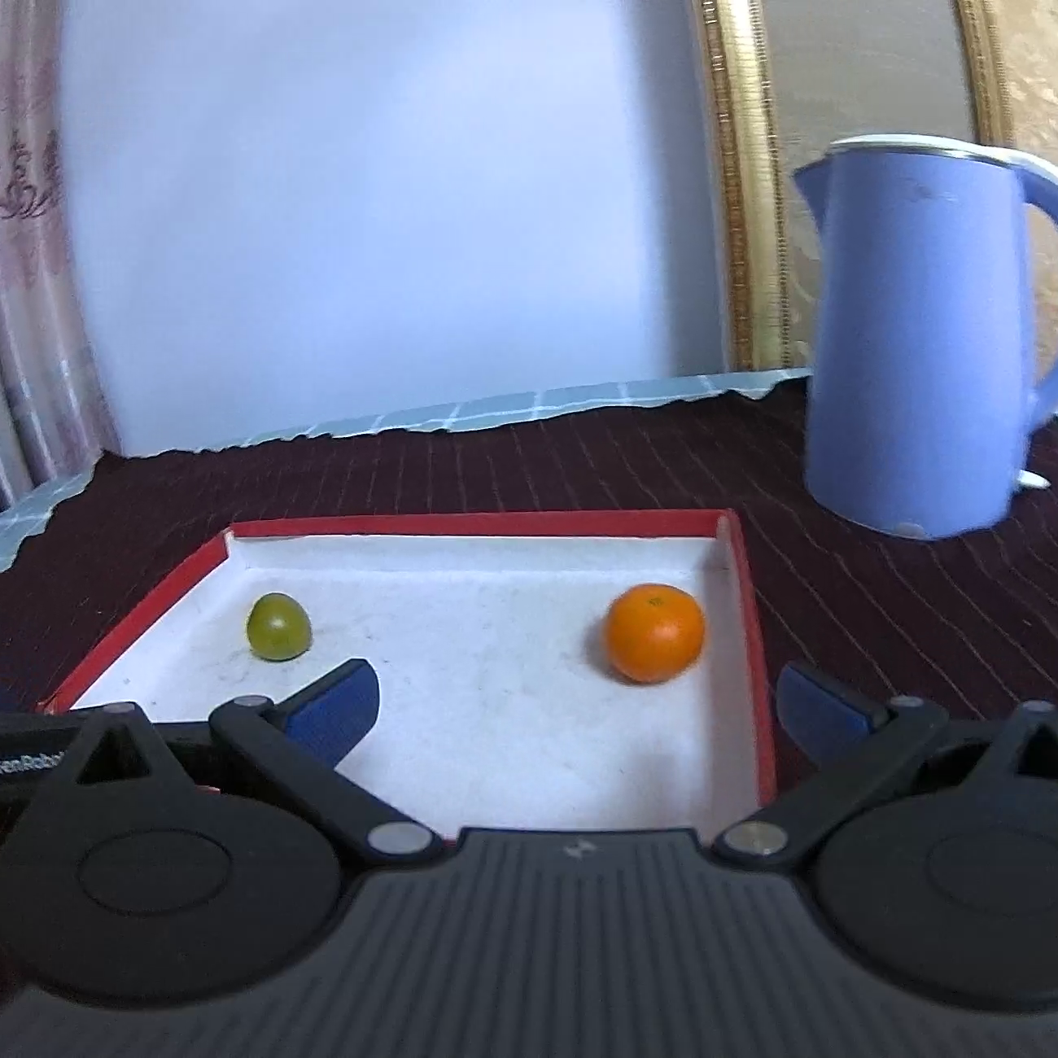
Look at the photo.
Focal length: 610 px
> Should I advise someone starting from the blue kettle at pixel (926,398) to search to the left in the image for the green fruit at pixel (275,626)?
yes
> Suppose the picture is spun 180°: on which side of the blue kettle at pixel (926,398) does the green fruit at pixel (275,626) land, left or right?
right
